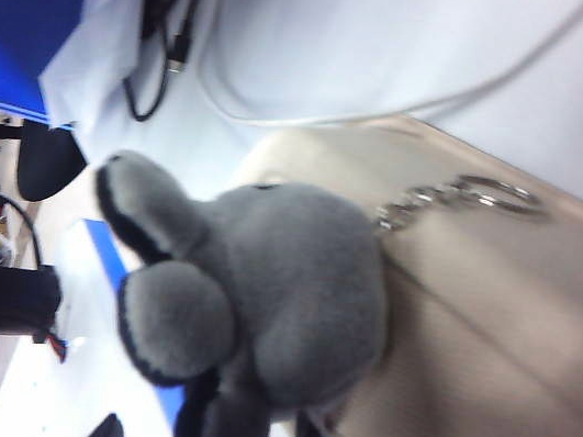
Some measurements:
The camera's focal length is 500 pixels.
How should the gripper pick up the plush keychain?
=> Grip its soft body gently.
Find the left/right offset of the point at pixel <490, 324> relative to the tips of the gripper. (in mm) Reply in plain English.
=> Centering the tool tip on the point at pixel <490, 324> calls for a sideways translation of 58 mm to the right.
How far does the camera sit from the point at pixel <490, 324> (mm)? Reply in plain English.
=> The point at pixel <490, 324> has a depth from the camera of 104 mm.
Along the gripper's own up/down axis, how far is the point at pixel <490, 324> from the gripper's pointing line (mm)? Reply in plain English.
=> The tool-frame vertical offset from the gripper line to the point at pixel <490, 324> comes out to 9 mm up.
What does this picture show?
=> A slightly blurry close-up shows a grey plush toy with a metal chain and ring lying on a beige surface, with cables and white and blue items around it.
